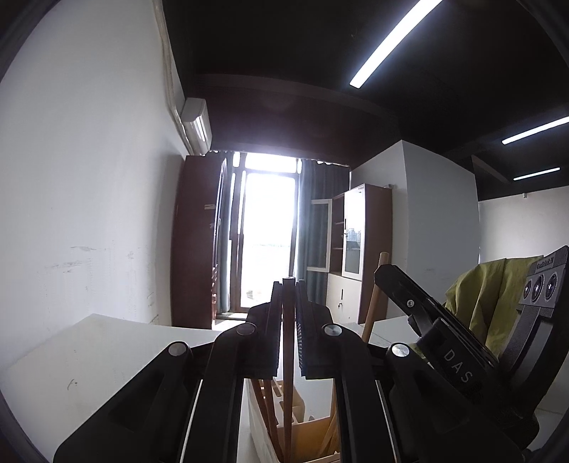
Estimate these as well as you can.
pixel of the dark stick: 288,356
